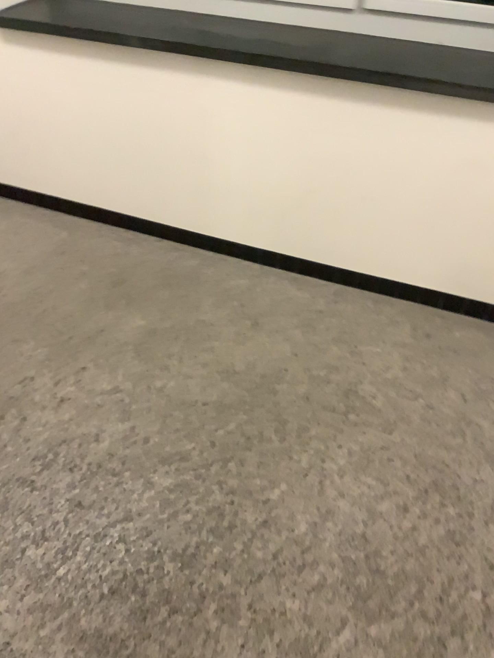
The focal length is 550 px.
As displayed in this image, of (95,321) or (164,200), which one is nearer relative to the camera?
(95,321)

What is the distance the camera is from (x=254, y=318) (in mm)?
2527

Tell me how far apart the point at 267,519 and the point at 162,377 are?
0.74 metres

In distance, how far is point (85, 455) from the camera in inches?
77.6

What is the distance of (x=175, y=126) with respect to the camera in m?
2.45

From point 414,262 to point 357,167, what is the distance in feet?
1.65

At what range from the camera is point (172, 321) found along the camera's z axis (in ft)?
8.22

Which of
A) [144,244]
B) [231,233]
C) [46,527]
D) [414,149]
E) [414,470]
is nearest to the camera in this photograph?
[46,527]

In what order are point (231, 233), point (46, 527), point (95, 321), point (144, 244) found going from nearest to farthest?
point (46, 527) → point (95, 321) → point (231, 233) → point (144, 244)

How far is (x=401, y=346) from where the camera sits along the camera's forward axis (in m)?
2.39

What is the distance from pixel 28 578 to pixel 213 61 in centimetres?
196

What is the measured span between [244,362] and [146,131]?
1.16 m

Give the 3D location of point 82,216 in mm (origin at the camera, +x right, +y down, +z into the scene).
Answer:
(-931, -604, 3121)

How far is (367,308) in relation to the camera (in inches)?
101

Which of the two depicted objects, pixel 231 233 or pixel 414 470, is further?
pixel 231 233

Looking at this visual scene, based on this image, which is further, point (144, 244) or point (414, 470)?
point (144, 244)

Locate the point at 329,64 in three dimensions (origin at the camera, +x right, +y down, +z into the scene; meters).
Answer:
(0.33, -1.01, 2.14)

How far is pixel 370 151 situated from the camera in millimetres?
2189

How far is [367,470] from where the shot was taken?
1.94 meters

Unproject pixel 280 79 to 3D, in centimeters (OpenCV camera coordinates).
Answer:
(13, -93, 210)

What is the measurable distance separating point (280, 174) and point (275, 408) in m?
1.02

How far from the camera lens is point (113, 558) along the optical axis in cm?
170

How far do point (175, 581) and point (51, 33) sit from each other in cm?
235
